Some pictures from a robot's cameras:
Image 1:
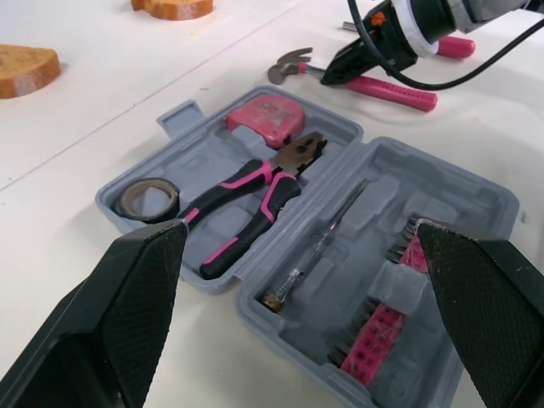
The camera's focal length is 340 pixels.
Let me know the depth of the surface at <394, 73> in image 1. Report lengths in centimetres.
about 31.9 cm
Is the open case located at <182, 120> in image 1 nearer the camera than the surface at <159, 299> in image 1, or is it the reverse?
the surface at <159, 299> in image 1
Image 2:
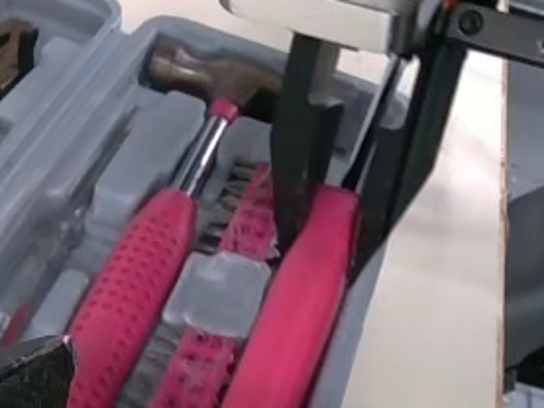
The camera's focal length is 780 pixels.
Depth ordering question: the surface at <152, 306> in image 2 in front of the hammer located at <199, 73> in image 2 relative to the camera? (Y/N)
Y
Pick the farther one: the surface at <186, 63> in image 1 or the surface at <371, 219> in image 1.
the surface at <186, 63> in image 1
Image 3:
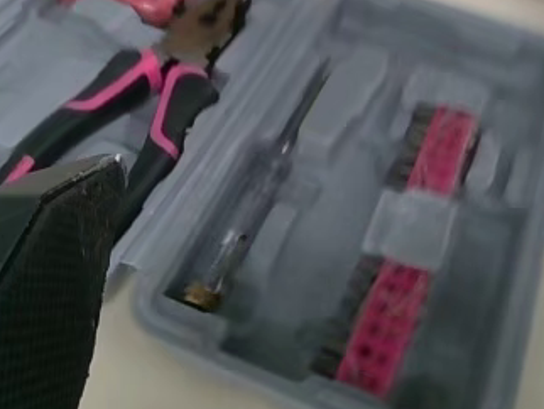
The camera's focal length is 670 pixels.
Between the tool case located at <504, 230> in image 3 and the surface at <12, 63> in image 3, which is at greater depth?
the surface at <12, 63> in image 3
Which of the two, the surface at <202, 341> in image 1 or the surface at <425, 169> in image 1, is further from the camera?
the surface at <425, 169> in image 1
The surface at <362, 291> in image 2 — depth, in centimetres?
about 25.1 cm
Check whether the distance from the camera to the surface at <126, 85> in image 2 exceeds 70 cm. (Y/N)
N
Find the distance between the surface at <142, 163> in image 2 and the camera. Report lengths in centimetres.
about 27.6 cm
